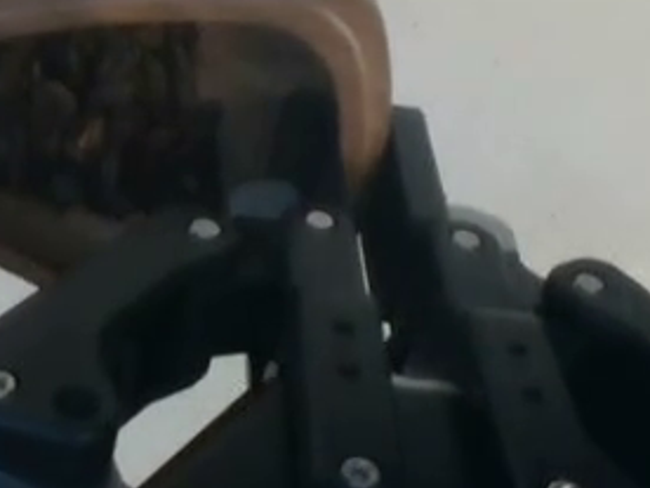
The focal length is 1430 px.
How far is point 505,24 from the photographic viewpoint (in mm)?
512

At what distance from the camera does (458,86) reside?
52.2cm

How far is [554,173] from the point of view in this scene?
1.876 ft

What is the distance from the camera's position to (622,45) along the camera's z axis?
1.777 ft

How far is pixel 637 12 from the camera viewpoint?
1.752ft

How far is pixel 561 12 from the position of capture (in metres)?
0.520

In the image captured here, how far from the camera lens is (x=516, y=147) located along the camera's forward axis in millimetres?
555

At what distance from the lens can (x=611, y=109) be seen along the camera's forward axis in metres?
0.562
